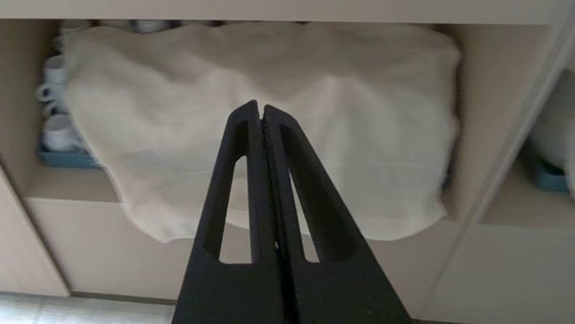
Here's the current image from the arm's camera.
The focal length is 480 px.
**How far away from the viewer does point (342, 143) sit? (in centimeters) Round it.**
Close to 83 centimeters.

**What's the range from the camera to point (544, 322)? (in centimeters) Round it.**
I'd estimate 111 centimeters.

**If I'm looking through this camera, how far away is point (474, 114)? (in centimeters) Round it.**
Approximately 82 centimeters.

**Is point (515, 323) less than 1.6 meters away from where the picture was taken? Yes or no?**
yes

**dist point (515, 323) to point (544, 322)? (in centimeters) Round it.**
They're about 5 centimeters apart.

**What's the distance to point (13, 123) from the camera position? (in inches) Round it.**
Roughly 32 inches from the viewpoint.

